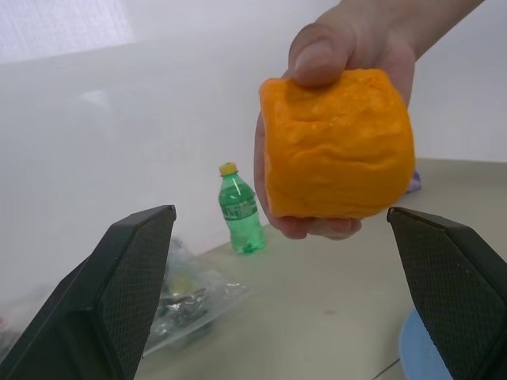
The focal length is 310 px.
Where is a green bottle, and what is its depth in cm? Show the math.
Position in the image: (236, 197)
Endpoints: (226, 164), (253, 252)
Size in pixels = sqrt((253 - 226)^2 + (252 - 164)^2) = 92 px
Physical size ≈ 16.5 cm
Distance from the camera = focal length * physical size / size in pixels = 310 * 16.5 / 92 = 55.6 cm
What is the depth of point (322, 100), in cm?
11.0
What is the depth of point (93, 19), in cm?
52.2
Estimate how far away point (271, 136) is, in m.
0.110
